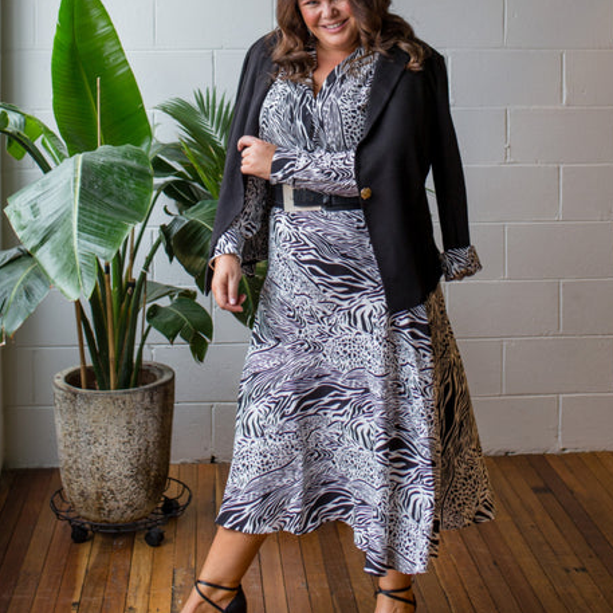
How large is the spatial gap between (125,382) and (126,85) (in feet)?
2.66

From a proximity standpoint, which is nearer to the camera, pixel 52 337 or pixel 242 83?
pixel 242 83

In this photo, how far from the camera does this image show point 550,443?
335 cm

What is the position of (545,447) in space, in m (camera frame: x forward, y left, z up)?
(3.35, -0.81, -0.48)

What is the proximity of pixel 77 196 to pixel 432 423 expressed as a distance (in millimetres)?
823

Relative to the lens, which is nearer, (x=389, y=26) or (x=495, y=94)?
(x=389, y=26)

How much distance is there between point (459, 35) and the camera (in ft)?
10.2

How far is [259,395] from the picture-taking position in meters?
2.06

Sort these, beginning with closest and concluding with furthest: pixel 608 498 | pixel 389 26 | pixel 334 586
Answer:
pixel 389 26 < pixel 334 586 < pixel 608 498

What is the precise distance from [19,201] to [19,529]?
1.28m

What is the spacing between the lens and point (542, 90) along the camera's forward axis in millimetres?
3145

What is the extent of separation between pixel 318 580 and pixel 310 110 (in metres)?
1.17

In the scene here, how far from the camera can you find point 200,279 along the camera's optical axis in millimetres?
2443

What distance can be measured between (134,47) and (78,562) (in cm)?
153

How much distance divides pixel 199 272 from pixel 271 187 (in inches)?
17.0

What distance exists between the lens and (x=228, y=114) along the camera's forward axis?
8.77ft

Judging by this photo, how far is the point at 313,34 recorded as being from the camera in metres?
2.04

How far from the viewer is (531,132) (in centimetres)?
317

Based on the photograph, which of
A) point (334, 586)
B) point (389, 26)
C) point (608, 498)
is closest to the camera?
point (389, 26)

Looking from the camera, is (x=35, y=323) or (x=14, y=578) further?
(x=35, y=323)

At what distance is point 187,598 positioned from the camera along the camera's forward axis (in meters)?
2.39

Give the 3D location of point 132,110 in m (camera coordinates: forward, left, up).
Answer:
(2.42, 0.42, 0.48)

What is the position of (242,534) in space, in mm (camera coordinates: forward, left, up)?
(2082, 134, -474)
